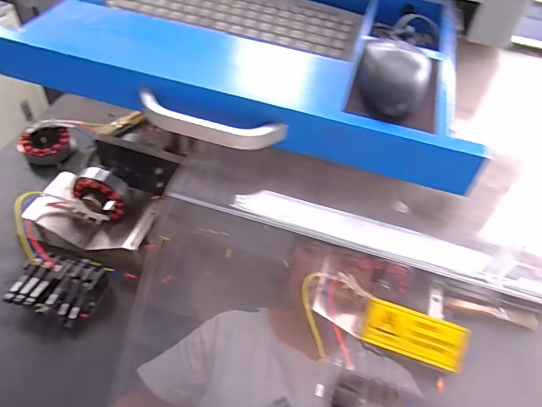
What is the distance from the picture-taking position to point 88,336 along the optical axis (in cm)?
63.1

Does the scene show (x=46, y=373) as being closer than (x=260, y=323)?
Yes

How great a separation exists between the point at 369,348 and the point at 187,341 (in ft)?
1.02

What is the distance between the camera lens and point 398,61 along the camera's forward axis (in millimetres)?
381

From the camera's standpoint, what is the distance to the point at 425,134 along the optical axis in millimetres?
367

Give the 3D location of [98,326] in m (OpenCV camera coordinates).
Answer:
(-0.248, 0.176, 0.639)

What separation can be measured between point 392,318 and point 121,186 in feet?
1.53

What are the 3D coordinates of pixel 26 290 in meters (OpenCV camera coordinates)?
(-0.334, 0.118, 0.607)

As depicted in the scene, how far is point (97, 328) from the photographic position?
0.64m

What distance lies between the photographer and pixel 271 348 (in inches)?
28.75

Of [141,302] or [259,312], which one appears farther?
[259,312]

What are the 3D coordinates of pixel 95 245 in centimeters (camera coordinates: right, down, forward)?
(-26.7, 6.3, 67.2)

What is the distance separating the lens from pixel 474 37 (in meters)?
0.56

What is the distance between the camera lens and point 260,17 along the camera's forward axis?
0.51 m

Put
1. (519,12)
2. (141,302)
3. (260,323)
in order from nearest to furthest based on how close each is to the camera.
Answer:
(519,12)
(141,302)
(260,323)

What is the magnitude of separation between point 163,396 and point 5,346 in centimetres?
27.2

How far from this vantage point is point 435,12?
0.54 metres

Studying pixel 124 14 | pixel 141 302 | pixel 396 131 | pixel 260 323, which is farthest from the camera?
pixel 260 323

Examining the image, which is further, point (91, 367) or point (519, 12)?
point (91, 367)

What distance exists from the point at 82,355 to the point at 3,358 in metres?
0.10

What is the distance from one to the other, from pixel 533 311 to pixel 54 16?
74.2cm

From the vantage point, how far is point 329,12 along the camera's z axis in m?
0.53

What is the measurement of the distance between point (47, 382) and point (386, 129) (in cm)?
55.9
